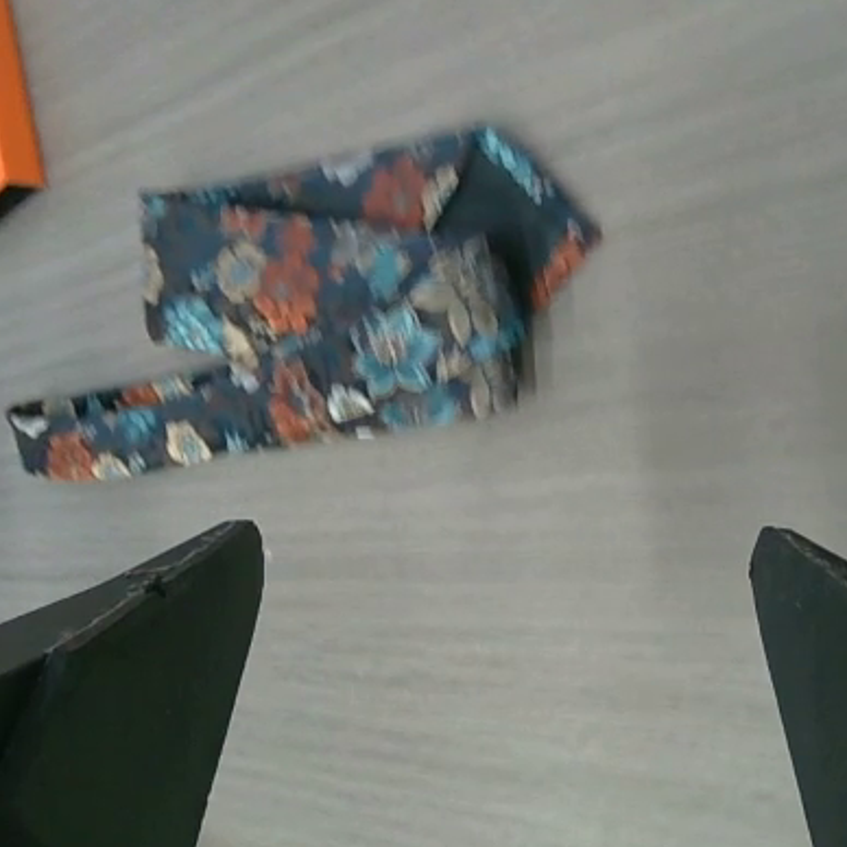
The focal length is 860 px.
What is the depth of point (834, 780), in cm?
11.2
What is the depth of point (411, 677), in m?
0.331
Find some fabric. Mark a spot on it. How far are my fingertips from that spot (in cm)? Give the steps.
Where the fingertips would meet: pixel (502, 543), depth ≈ 14.9 cm
Fabric: pixel (367, 289), depth ≈ 30.6 cm
Ahead = object depth - fingertip depth = 30.6 - 14.9 = 15.7 cm
Right of the fingertips ≈ -5.1 cm
Down from the fingertips ≈ -7.2 cm
Straight-line distance = √(ahead² + right² + down²) = √(15.7² + (-5.1)² + (-7.2)²) = 18.0 cm
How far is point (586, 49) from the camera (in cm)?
27.9
